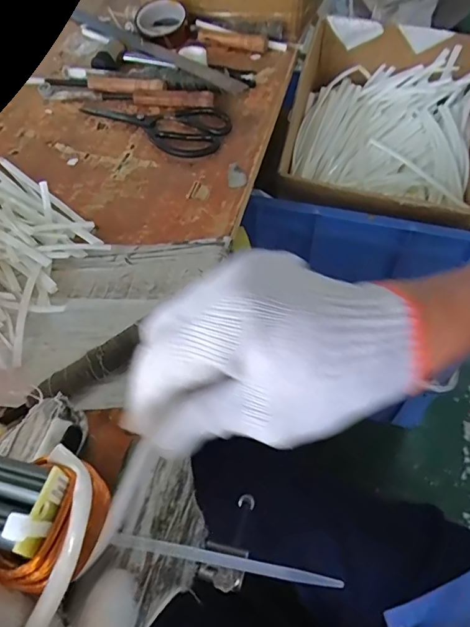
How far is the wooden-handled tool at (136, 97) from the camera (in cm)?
68.9
